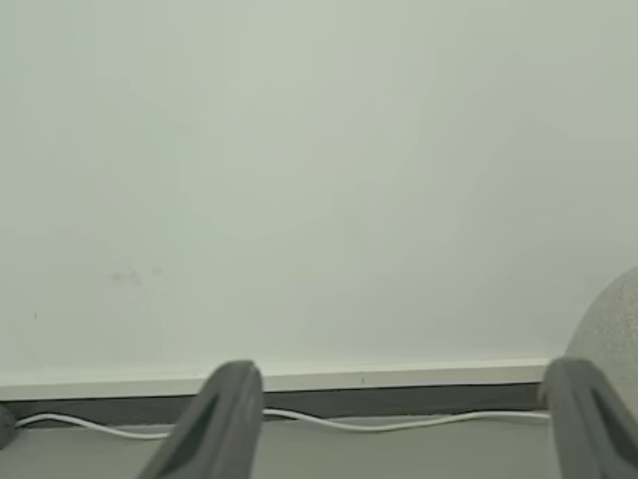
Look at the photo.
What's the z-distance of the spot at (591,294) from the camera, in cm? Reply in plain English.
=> Looks like 71.0 cm.
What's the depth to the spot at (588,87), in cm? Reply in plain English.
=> Estimated at 62.5 cm.
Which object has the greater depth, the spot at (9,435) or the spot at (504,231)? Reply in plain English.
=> the spot at (9,435)
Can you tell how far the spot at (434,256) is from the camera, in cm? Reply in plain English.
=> Depth: 72.4 cm.
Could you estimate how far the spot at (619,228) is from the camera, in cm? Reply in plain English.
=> About 67.4 cm from the camera.
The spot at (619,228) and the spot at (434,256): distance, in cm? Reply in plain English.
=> approx 17.9 cm
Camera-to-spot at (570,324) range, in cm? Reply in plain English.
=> Estimated at 72.9 cm.
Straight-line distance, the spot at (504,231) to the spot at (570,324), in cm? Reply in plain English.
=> roughly 12.9 cm
